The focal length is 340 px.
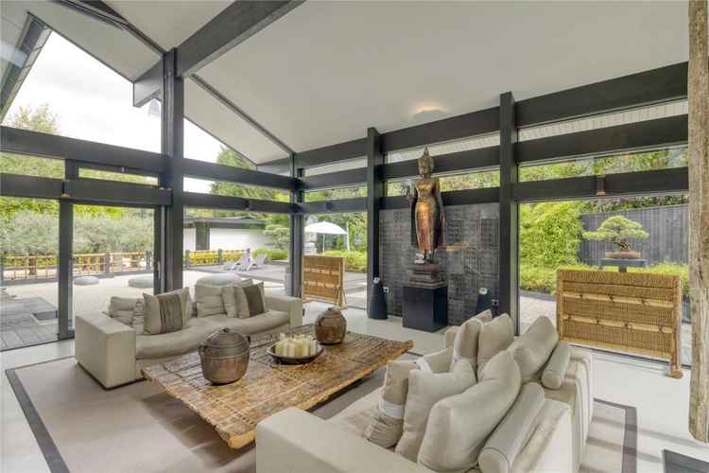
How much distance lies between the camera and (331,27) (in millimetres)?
4383

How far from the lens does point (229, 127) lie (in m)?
6.54

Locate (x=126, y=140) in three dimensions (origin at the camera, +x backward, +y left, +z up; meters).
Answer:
(-5.11, 3.44, 1.44)

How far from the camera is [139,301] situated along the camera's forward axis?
3740mm

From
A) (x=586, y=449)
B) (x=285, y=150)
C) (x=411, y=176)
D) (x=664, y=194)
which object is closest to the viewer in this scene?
(x=586, y=449)

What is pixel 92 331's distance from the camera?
132 inches

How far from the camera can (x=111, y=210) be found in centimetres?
500

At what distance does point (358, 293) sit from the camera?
777 centimetres

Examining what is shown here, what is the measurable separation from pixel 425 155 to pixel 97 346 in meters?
4.80

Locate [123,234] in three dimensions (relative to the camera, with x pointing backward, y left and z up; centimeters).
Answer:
(-515, 351, 4)

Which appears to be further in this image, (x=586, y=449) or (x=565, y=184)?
(x=565, y=184)

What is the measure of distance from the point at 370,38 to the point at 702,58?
3.40 m

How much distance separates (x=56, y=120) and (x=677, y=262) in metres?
7.89

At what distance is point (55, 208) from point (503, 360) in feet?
18.4

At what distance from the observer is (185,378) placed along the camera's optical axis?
2582 millimetres

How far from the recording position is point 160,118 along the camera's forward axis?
18.4 ft

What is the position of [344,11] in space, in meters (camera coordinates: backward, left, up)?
(-4.12, 0.12, 2.72)

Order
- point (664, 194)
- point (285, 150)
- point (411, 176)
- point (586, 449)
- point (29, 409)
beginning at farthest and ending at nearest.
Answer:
1. point (285, 150)
2. point (411, 176)
3. point (664, 194)
4. point (29, 409)
5. point (586, 449)

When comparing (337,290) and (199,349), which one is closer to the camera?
(199,349)

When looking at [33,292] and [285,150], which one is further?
[285,150]

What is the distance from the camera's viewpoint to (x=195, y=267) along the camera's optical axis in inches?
239

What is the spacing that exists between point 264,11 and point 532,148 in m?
3.83

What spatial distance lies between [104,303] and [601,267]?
692 cm
